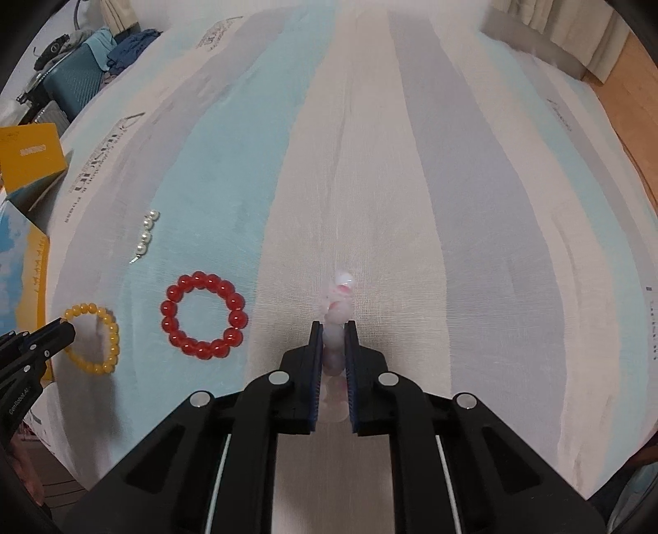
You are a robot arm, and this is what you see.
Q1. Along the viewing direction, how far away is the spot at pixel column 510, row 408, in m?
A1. 0.152 m

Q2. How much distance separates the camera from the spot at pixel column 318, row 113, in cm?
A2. 28.4 cm

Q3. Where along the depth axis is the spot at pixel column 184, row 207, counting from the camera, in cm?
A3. 21.8 cm

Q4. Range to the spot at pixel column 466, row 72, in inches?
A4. 15.1 in

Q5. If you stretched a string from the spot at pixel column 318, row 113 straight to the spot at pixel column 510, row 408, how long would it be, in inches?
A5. 15.2 in

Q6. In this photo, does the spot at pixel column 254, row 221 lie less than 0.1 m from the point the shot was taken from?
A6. no

